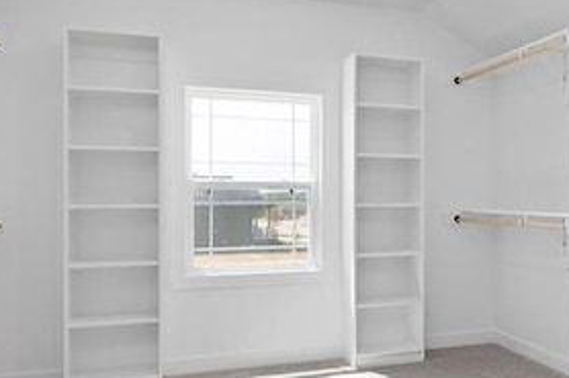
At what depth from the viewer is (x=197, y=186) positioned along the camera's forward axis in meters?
4.41

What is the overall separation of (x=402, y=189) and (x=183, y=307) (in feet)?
5.73

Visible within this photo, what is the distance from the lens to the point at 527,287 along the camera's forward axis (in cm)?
435

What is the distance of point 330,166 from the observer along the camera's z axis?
4.54 meters

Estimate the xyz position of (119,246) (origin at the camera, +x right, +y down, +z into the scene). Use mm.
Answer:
(-1002, 363, 4150)

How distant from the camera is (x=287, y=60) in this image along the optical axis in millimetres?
4479

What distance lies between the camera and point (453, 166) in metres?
4.73

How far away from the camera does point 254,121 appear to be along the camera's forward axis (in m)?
4.52

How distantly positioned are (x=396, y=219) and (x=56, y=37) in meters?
2.54

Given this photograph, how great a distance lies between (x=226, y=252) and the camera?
448 centimetres

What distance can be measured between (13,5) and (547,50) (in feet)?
10.6

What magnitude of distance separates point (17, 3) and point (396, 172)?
266 centimetres

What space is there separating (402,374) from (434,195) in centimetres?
141

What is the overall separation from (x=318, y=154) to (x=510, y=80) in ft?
5.13

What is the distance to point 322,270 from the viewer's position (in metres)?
4.51

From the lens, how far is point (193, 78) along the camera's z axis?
433cm

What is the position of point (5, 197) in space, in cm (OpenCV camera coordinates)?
(-164, 5, 409)

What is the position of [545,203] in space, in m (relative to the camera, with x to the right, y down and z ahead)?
(1.83, 0.10, 4.17)
